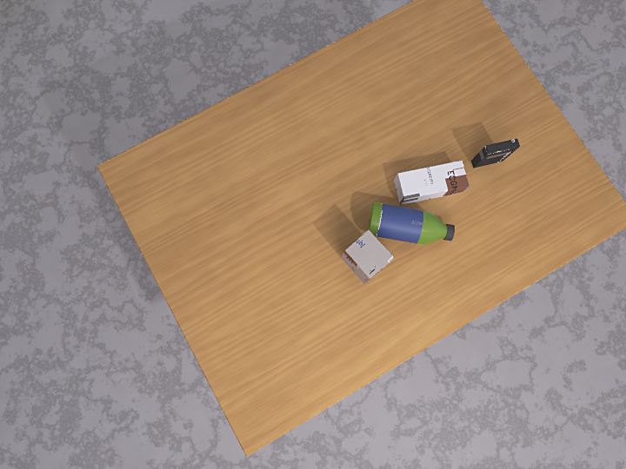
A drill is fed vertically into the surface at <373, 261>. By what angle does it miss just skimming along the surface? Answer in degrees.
90
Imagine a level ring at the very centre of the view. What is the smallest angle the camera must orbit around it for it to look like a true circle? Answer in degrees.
11
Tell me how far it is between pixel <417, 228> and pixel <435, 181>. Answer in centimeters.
10.2
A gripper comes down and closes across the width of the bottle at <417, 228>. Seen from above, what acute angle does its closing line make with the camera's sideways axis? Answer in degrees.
81
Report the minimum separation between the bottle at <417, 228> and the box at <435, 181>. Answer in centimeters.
1.3
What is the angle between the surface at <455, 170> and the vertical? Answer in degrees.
90
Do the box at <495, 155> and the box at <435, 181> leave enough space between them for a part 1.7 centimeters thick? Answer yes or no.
yes
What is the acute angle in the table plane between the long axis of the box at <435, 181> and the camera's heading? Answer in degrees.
77
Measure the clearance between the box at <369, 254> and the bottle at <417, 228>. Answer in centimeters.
0.6
